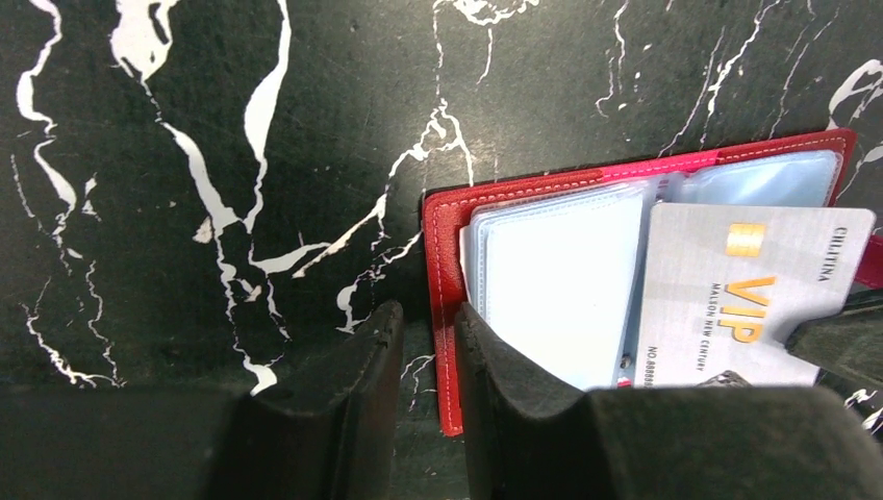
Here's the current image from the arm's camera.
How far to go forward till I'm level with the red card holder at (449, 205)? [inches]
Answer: 0.6 in
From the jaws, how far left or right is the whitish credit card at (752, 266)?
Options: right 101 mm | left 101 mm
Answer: right 101 mm
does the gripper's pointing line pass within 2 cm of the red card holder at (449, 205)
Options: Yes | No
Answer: No
